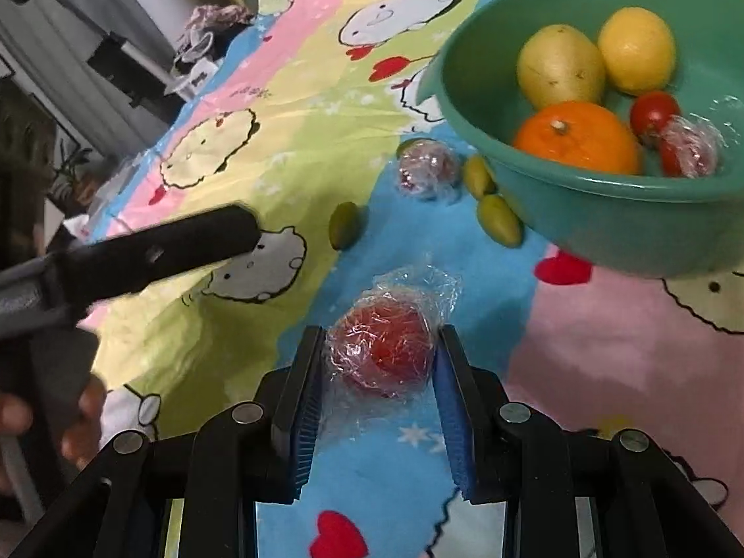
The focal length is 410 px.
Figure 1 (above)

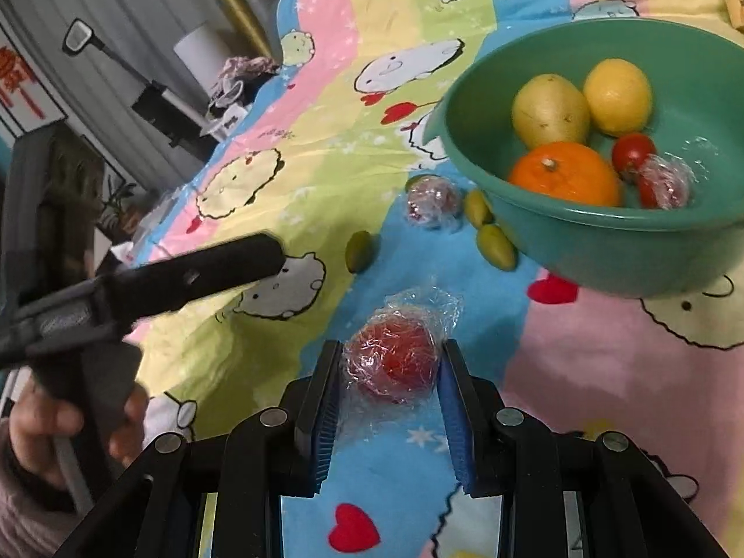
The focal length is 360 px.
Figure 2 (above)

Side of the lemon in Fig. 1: right.
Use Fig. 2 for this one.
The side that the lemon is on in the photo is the right.
